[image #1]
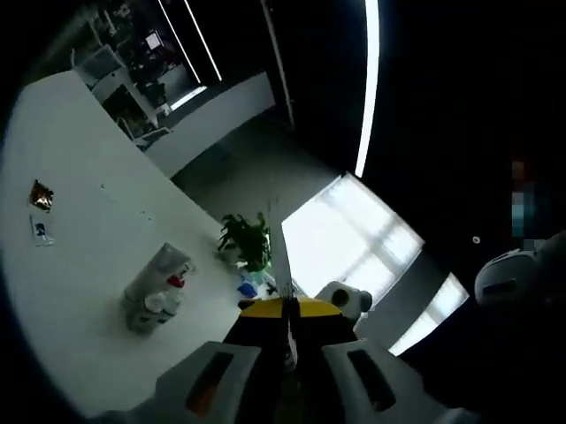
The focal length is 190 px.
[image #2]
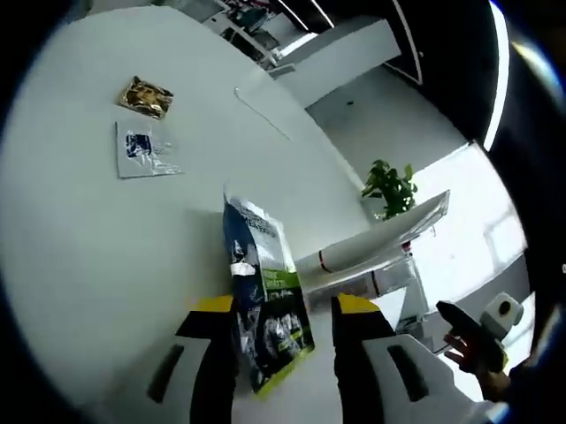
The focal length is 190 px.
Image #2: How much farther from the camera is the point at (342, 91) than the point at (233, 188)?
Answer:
2.87 m
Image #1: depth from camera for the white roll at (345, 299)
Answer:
0.25 m
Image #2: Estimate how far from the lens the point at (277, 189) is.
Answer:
0.27 m
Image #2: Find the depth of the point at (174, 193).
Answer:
0.13 m
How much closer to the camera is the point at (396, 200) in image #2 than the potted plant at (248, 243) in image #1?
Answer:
0.21 m
